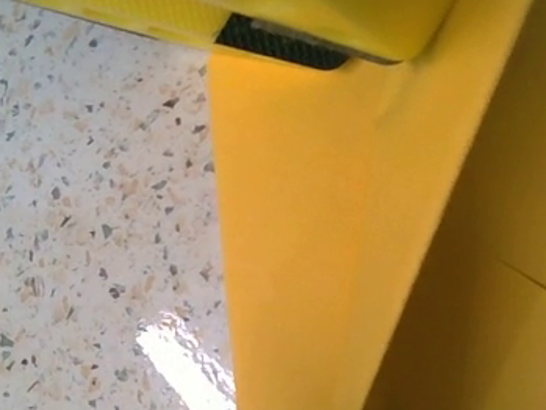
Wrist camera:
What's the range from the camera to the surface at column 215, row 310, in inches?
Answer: Approximately 4 in.
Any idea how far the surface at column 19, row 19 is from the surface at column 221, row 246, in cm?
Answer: roughly 8 cm
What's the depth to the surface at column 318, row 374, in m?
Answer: About 0.10 m.
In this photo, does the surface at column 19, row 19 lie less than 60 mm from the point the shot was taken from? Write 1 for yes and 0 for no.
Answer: 0
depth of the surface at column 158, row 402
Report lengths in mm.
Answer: Around 111 mm.
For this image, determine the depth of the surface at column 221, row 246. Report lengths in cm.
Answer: Around 11 cm.
